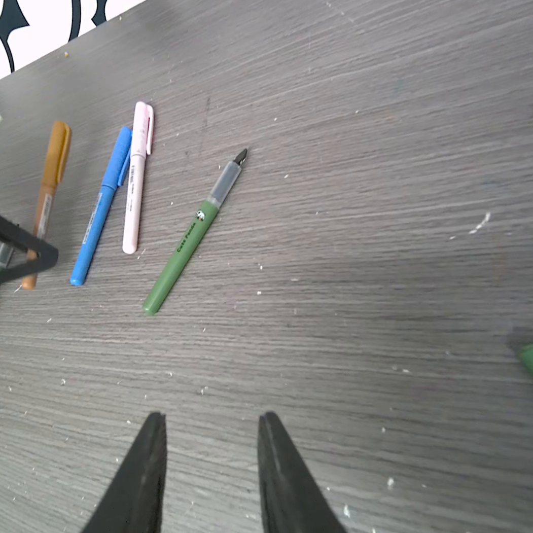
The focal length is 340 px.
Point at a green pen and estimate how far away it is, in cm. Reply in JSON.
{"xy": [206, 214], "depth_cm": 23.1}
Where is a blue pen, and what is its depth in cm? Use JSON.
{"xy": [115, 174], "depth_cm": 30.0}
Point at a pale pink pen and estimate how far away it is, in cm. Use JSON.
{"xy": [142, 138], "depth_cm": 29.9}
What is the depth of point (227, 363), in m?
0.191
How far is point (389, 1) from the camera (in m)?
0.233
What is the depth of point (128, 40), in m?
0.414
